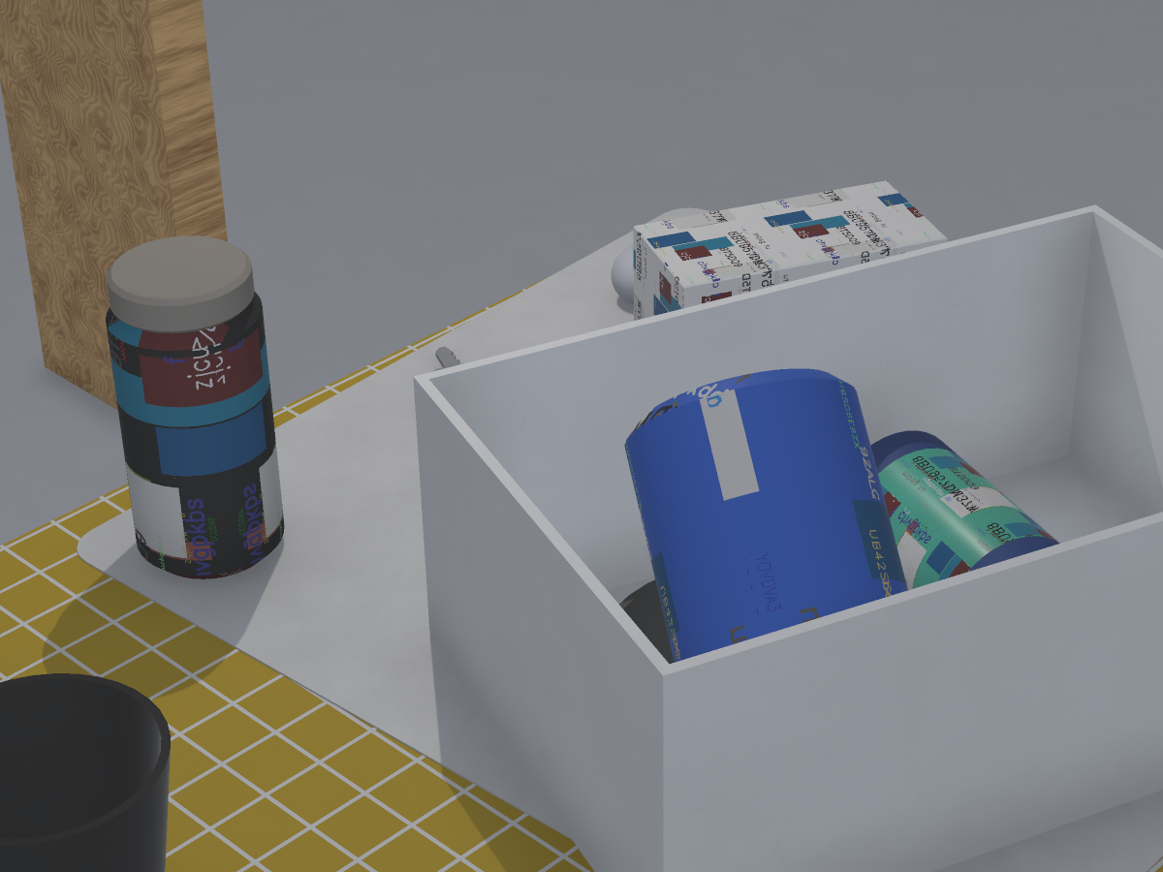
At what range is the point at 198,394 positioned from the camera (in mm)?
945

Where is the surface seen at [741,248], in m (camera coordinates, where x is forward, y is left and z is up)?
(1.078, -0.070, 0.082)

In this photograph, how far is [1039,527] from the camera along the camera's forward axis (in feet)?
3.017

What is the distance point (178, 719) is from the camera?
921 mm

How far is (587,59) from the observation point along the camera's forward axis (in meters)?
3.569

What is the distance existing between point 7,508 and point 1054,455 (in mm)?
1737

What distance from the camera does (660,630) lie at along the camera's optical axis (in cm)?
92.4

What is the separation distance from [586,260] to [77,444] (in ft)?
5.169

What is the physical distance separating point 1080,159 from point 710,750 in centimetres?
260.8

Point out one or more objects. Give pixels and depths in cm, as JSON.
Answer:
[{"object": "jar", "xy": [761, 507], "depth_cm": 82.5}]

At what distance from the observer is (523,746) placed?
0.883 meters

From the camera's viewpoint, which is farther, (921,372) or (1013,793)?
(921,372)

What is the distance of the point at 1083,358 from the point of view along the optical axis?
103.0 cm

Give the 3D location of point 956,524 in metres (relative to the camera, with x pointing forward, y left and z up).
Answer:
(0.917, -0.140, -0.033)

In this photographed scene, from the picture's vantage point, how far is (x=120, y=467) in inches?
104.52

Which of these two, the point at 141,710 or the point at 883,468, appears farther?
the point at 883,468

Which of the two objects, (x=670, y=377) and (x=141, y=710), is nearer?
(x=141, y=710)

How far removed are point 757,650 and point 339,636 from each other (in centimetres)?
25.7
